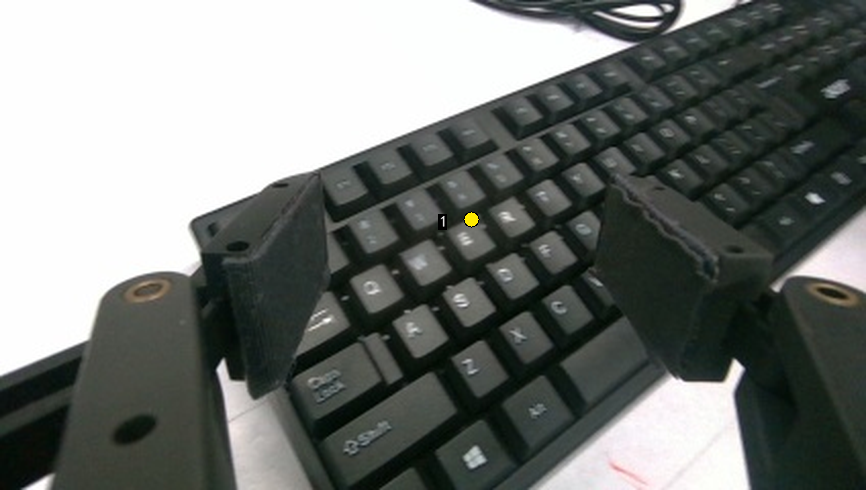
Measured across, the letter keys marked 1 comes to 0.5 inches.
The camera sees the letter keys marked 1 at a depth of 6.3 inches.
